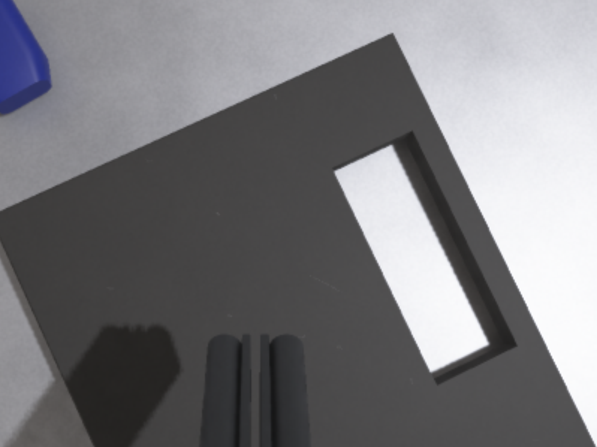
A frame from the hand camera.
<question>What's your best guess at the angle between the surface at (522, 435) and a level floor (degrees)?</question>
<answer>0°.</answer>
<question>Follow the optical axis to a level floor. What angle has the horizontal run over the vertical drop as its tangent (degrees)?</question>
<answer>7°.</answer>
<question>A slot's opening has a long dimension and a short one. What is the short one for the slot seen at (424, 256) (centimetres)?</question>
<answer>2.0 cm.</answer>
